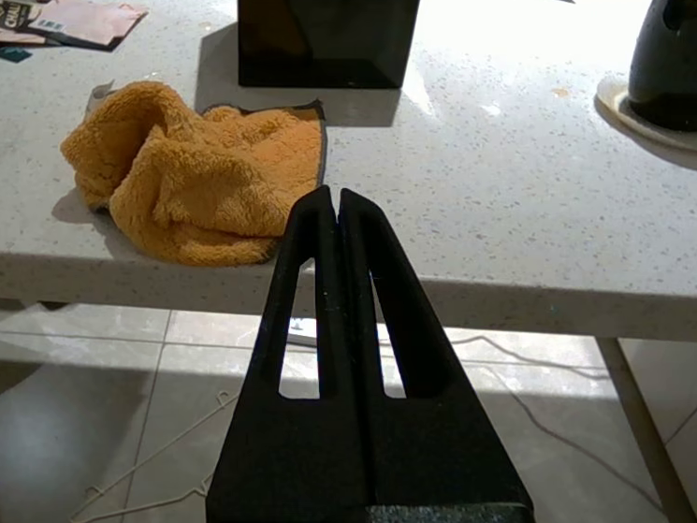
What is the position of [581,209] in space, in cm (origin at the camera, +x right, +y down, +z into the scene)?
(14.6, -3.4, 39.9)

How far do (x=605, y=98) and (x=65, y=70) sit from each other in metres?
0.432

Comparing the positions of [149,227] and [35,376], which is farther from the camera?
[35,376]

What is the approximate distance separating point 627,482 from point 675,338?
1053 millimetres

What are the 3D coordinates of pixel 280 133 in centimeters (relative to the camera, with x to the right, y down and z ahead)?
(-4.8, -8.9, 41.2)

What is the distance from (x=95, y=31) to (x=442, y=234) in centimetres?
35.4

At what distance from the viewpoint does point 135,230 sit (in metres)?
0.298

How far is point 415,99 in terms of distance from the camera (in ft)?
1.583

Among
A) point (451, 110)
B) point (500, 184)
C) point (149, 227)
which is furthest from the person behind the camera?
point (451, 110)

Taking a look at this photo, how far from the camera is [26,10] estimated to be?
49.7 centimetres

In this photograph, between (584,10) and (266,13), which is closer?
(266,13)

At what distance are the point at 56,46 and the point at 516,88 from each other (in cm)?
38.5

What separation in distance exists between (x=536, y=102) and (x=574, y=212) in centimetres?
14.2

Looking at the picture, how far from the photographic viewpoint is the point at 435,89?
0.496 metres

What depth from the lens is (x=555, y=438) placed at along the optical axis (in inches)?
52.32

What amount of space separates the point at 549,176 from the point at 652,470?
1106 mm

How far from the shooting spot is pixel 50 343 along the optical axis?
1.355 m

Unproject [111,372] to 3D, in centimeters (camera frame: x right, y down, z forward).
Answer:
(-53.4, 25.0, 132.1)

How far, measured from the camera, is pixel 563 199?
0.404 metres

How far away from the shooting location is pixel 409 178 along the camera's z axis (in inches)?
15.83

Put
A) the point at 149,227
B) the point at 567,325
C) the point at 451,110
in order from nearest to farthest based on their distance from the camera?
1. the point at 149,227
2. the point at 567,325
3. the point at 451,110

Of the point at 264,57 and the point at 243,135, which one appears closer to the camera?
the point at 243,135

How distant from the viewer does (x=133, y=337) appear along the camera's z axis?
139.3 centimetres
